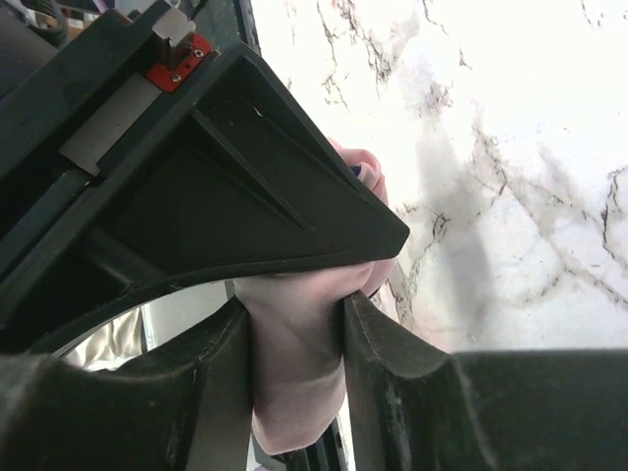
How far apart are the jaw tips and the pale pink underwear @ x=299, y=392 (cm)? -> 4.1
